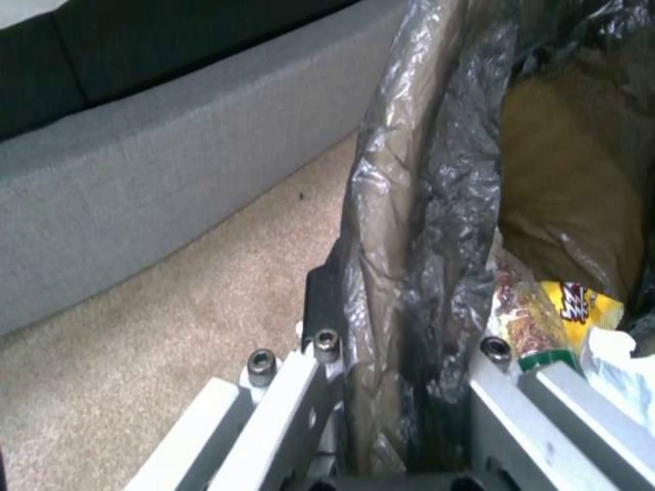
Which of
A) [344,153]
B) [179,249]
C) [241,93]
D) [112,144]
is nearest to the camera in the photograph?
[112,144]

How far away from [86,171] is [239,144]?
172 millimetres

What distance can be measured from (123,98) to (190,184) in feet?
0.343

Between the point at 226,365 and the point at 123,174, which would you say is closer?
the point at 123,174

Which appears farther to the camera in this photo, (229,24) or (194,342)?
(194,342)

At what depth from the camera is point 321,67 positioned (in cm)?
45.8

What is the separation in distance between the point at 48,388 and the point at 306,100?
412 millimetres

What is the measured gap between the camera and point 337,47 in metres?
0.461

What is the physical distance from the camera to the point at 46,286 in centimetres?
37.6

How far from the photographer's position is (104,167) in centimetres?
33.7

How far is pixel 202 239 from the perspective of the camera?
1.607 ft

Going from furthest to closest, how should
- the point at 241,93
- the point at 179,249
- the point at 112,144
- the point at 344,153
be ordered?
1. the point at 344,153
2. the point at 179,249
3. the point at 241,93
4. the point at 112,144

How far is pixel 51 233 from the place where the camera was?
34.2cm

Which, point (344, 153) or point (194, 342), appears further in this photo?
point (344, 153)

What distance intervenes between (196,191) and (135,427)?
0.222 m

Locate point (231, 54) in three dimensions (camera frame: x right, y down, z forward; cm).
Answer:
(-11.1, -17.2, 38.8)

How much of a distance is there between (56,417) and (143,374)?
0.090 meters

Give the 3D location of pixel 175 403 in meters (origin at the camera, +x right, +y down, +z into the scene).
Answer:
(-0.179, 0.137, 0.392)

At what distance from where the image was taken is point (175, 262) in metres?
0.468

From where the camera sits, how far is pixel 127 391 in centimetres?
38.8

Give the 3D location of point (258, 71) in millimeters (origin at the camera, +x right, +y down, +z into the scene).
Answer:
(-82, -163, 404)

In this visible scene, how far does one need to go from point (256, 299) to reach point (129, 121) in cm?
22.4

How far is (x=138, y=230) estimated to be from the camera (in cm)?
40.9
